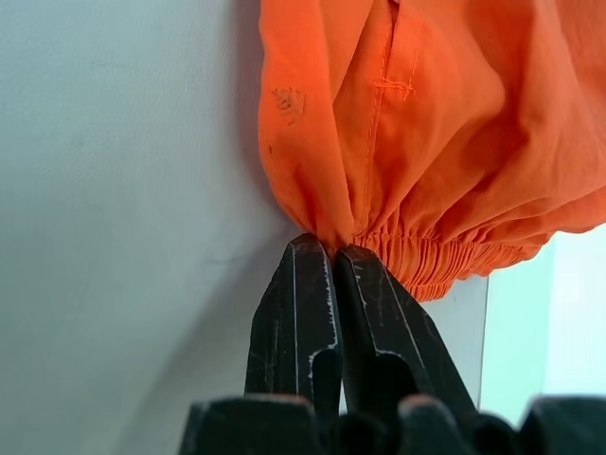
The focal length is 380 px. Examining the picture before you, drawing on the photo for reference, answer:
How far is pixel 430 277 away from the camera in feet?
0.41

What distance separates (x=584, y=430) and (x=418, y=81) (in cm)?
7.6

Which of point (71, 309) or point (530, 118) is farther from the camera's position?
point (530, 118)

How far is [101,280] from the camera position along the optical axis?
7.5 cm

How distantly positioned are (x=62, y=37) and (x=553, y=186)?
5.01 inches

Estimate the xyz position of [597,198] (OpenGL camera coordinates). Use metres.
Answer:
(0.104, 0.009, -0.129)

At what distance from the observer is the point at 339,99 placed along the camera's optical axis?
9.2cm

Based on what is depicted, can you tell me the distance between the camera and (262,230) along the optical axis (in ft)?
0.33

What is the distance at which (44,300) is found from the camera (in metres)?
0.07

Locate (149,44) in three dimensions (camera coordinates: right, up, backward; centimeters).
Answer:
(-3.1, 3.7, -7.6)

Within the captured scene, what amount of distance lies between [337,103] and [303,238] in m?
0.04

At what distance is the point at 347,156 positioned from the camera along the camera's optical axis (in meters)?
0.09

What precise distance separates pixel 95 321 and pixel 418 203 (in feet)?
0.28

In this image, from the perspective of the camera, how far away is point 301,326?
6.1 centimetres

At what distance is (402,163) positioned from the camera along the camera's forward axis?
9.6 centimetres

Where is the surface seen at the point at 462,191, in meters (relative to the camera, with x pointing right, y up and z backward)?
(0.047, 0.010, -0.107)

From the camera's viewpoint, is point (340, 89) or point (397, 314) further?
point (340, 89)

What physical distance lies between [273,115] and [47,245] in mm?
51

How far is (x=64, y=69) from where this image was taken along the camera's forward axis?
2.64 inches

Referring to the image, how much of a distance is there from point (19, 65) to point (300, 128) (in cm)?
5.1

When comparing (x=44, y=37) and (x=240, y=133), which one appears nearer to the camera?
(x=44, y=37)
